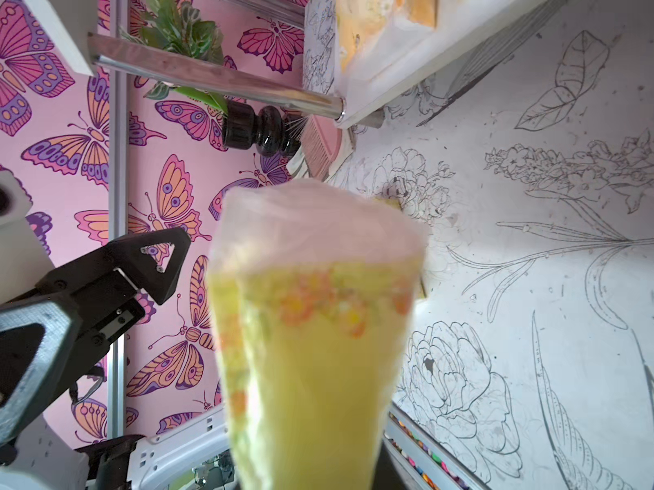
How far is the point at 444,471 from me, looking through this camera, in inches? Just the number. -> 11.7
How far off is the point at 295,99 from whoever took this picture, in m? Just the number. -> 0.339
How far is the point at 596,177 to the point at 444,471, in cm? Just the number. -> 29.2
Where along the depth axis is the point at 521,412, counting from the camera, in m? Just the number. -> 0.231
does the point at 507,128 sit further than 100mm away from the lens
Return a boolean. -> True
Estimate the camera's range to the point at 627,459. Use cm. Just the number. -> 17.8
